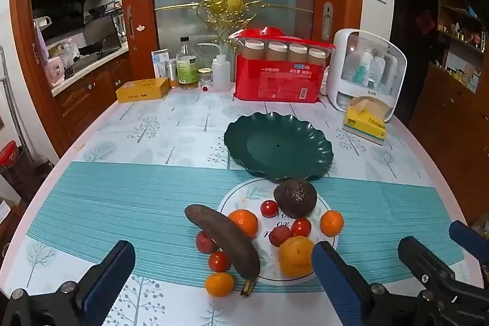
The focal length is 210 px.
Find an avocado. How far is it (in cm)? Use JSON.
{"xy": [295, 196], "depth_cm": 29.6}
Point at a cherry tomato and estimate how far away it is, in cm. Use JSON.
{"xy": [268, 208], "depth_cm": 31.7}
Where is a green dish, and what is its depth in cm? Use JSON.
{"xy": [276, 146], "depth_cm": 44.6}
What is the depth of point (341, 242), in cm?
28.8
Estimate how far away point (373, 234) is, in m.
0.291
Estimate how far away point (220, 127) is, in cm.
51.2
